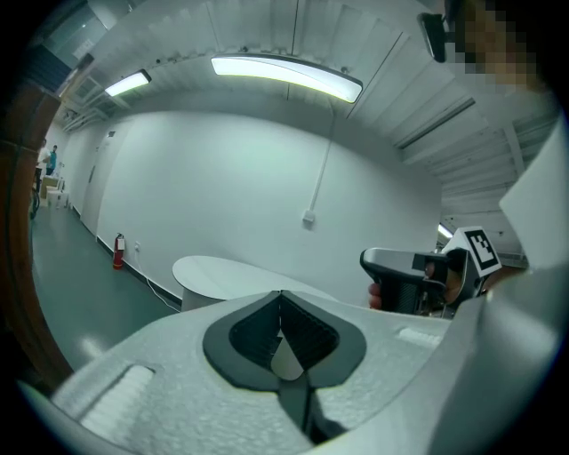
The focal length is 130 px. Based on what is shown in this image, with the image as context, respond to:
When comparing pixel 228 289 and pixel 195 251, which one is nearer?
pixel 228 289

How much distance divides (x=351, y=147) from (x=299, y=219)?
0.991m

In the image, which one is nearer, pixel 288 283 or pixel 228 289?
pixel 228 289

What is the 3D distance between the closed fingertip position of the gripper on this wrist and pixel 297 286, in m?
1.011

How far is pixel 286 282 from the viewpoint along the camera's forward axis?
1043 millimetres

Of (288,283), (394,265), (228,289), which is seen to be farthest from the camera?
(288,283)

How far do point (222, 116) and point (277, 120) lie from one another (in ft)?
2.058

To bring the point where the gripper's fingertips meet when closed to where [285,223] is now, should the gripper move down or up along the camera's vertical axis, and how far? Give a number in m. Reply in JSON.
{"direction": "up", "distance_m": 0.075}

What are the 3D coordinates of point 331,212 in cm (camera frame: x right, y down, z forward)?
(45.0, -12.5, 122.6)

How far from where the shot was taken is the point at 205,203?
3.833 feet

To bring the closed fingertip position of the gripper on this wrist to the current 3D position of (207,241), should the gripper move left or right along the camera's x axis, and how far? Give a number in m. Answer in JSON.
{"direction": "left", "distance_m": 0.731}

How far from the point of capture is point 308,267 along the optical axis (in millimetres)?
1216

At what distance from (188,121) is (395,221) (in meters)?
2.689

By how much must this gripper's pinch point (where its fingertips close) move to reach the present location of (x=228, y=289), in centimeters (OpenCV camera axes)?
(-31.1, 29.8, 55.9)

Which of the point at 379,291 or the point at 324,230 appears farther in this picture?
the point at 324,230

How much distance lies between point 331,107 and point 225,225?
5.577 feet

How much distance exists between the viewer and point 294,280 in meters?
1.137

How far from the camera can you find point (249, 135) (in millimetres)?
1187

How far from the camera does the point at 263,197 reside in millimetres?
1195

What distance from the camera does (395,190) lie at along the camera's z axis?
4.172 ft

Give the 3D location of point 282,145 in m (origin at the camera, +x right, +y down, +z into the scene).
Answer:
(-0.015, -0.798, 1.203)

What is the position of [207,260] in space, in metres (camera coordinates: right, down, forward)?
(-0.584, 0.268, 0.929)

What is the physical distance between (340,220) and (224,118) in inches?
65.11

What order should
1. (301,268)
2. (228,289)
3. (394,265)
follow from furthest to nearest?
(301,268)
(228,289)
(394,265)

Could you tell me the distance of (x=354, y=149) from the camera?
1.241 meters

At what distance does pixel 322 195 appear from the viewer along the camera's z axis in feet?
4.006

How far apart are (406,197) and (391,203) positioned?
299 millimetres
